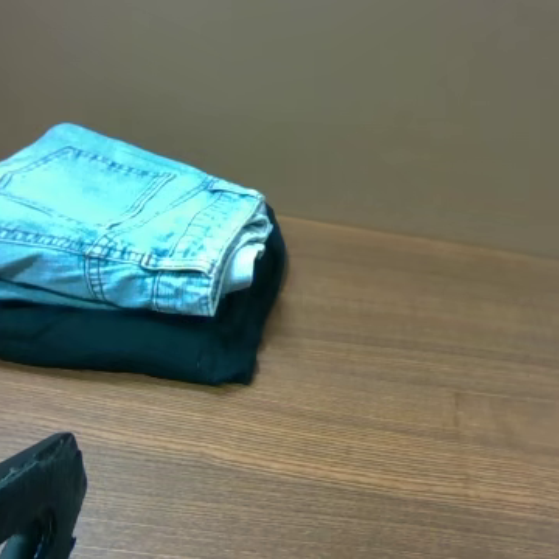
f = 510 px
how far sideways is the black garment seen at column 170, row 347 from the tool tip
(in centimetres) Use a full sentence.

Taken left-right from the claw, the black garment seen at column 170, row 347 is located 10.7 centimetres to the left.

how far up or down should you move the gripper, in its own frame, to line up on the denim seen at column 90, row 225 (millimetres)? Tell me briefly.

Shift 52 millimetres down.

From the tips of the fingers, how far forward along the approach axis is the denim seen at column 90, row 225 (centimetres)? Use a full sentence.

Along the gripper's pointing direction, the denim seen at column 90, row 225 lies ahead of the fingertips by 27.2 centimetres.

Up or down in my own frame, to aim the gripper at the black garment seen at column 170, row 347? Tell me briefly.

Shift down.

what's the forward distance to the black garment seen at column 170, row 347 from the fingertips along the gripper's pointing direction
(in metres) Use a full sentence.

Only counting the approach direction, the black garment seen at column 170, row 347 is forward of the fingertip plane by 0.212 metres.

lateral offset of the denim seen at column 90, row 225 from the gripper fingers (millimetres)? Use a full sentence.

The horizontal offset in the image from the tool tip to the denim seen at column 90, row 225 is 173 millimetres to the left.

